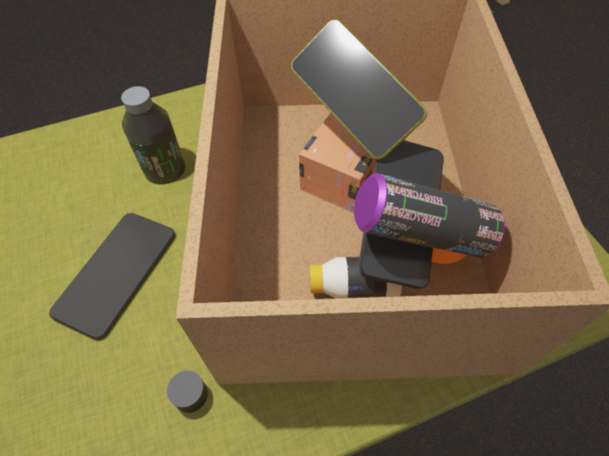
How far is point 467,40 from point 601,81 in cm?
158.4

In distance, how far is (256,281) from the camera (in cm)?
51.5

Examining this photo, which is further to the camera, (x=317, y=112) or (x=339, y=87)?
(x=317, y=112)

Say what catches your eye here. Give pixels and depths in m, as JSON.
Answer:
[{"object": "bottle", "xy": [348, 280], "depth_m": 0.470}, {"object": "cap", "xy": [187, 391], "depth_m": 0.429}, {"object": "phone", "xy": [358, 90], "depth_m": 0.474}]

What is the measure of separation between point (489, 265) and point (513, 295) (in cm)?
19.0

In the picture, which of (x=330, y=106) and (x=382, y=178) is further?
(x=330, y=106)

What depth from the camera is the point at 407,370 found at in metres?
0.437

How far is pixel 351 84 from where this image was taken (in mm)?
476

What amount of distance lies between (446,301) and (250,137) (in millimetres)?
400

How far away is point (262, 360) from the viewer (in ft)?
1.307

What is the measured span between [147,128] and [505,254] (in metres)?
0.405

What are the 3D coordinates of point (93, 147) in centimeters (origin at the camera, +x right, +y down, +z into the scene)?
(-28.7, -11.0, 63.2)

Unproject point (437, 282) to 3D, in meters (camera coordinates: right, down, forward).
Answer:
(0.146, 0.060, 0.512)

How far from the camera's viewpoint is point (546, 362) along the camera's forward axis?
0.467 m

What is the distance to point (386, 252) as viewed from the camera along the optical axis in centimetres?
45.5

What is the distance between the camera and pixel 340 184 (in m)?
0.533

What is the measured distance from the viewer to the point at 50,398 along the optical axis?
0.452 metres

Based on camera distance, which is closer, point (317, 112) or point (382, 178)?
point (382, 178)
